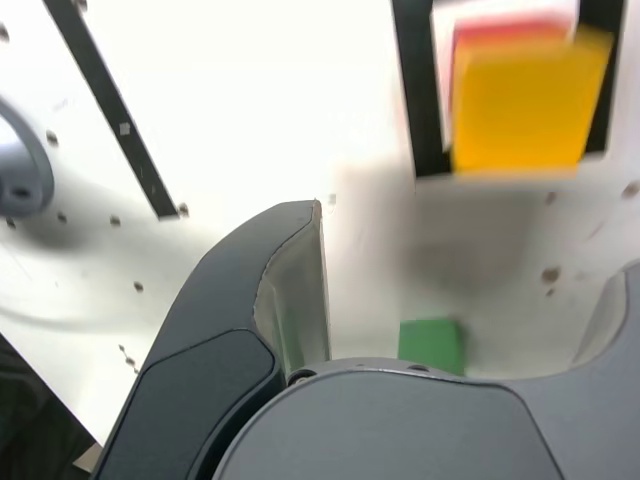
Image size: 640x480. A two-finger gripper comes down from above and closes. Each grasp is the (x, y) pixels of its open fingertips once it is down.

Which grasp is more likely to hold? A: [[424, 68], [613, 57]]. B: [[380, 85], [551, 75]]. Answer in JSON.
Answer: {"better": "A", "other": "finger_hits_object"}

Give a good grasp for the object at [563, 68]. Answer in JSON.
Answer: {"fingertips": [[424, 101], [600, 92]]}

